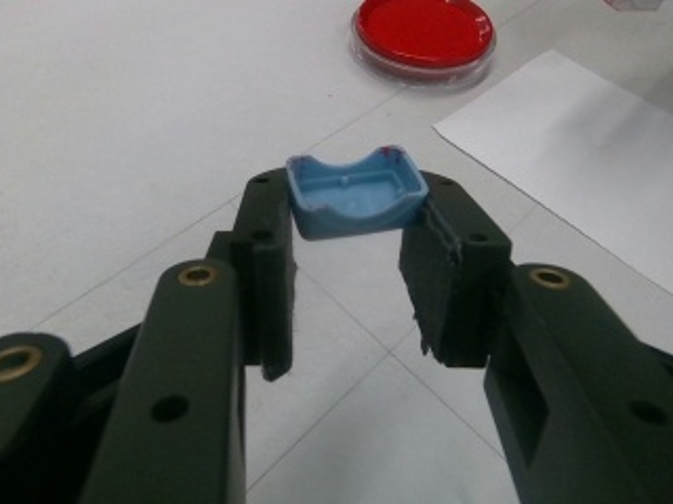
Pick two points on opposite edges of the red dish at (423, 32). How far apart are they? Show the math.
True size ~ 7.5 cm
Edges: (356, 40), (495, 40)
Apparent size = 495 - 356 = 139 px
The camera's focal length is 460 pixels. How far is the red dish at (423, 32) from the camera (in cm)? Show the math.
Depth = focal length * true size / apparent size = 460 * 7.5 / 139 = 24.8 cm
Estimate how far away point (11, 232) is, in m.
0.18
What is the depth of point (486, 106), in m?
0.24
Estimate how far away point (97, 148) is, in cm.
21.2
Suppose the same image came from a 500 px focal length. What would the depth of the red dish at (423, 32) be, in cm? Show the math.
Depth = focal length * true size / apparent size = 500 * 7.5 / 139 = 27.0 cm
